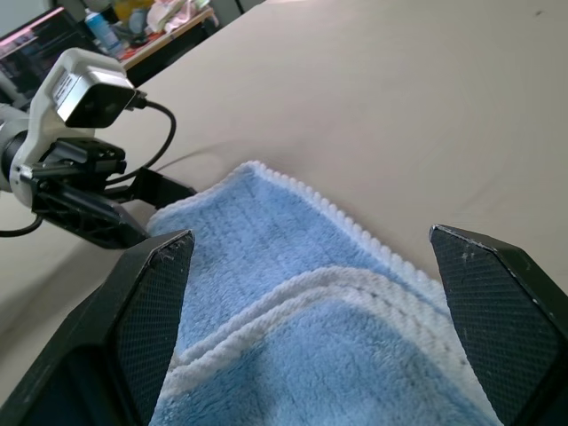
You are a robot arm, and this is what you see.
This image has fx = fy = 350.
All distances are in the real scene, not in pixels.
dist pixel 414,309 to pixel 111,303?
Answer: 10.3 centimeters
dist pixel 294,356 to pixel 74,89?
Answer: 19.7 centimeters
dist pixel 489,351 to pixel 98,162?
Answer: 23.5 centimeters
Along the camera's optical axis, how much farther is pixel 98,162 than pixel 489,351?
Answer: 15.6 centimeters
i need the depth for pixel 414,309
Answer: 12.6 centimeters
Is the separation between pixel 74,89 and the camera under 50 centimeters?
Answer: yes
Pixel 294,356 is how far from the camera?
Answer: 13.3 centimeters
